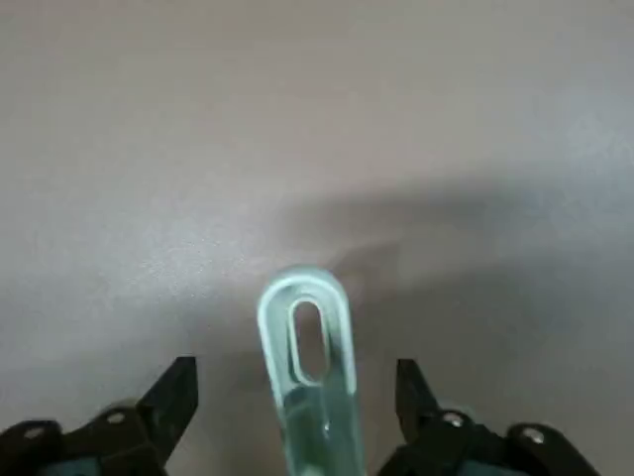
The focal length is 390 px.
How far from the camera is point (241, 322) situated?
0.729 feet

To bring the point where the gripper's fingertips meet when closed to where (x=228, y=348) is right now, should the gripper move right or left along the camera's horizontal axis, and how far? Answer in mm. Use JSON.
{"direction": "left", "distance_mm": 44}

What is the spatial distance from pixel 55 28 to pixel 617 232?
347 millimetres

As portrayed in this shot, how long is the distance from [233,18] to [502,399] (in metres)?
0.270

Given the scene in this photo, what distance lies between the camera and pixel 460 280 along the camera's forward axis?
0.219 m

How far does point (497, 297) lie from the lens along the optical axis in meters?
0.219

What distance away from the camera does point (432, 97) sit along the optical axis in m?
0.220

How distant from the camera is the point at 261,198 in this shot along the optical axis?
0.222 meters

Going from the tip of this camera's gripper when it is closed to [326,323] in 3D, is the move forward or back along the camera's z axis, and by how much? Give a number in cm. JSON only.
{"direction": "back", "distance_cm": 2.6}

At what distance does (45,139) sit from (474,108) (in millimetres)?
251

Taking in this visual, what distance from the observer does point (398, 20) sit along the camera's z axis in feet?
0.722

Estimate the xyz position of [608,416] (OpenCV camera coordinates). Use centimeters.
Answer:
(16.5, 9.9, 21.7)

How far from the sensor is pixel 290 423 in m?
0.131

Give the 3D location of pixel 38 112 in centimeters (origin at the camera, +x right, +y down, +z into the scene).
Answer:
(-16.6, -7.7, 22.5)

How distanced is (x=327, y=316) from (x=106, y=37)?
8.50 inches

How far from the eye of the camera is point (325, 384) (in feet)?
0.444

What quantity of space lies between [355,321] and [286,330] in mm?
98

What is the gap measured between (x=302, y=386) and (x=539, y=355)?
15.7cm

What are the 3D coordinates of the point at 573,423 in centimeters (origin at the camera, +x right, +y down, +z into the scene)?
(14.5, 10.3, 21.8)

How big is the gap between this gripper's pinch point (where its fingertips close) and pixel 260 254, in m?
0.084

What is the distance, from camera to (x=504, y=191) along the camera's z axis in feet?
0.717

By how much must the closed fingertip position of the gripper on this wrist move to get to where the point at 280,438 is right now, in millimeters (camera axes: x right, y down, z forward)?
(-14, 63, 66)
